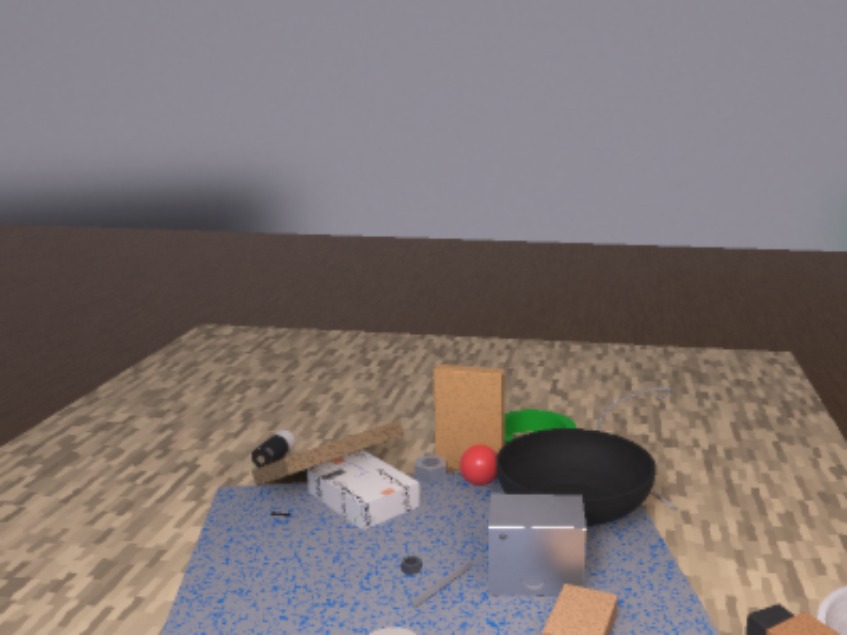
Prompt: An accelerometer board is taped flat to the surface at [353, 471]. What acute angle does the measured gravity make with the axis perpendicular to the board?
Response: 0 deg

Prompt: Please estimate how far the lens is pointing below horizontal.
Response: 17 deg

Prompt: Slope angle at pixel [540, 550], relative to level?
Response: 90 deg

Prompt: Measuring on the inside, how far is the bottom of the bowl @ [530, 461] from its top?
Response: 46 millimeters

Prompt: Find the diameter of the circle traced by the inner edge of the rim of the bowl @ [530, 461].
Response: 150 millimeters

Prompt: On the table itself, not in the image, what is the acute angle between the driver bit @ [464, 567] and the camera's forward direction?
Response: 43 deg

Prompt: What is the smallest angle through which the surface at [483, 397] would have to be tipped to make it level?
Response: 90 deg

